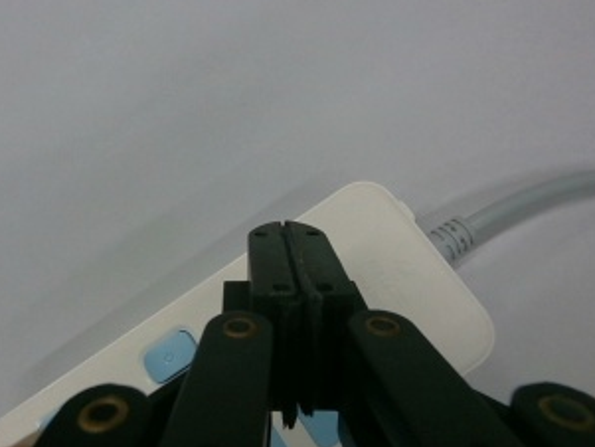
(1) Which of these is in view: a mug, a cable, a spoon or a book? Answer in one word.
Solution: Cable
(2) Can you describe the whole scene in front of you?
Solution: A white power strip with light blue parts lies diagonally on a plain, pale grey surface. A grey cable leaves its end and curves off to the right. My black gripper is in the foreground, with its fingers together over the strip.
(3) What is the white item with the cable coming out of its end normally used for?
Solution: Supplying power to plugged-in devices
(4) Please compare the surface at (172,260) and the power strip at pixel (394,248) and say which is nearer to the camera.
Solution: The power strip at pixel (394,248)
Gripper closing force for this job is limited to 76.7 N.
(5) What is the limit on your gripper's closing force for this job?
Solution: My gripper's closing force is limited to 76.7 N.
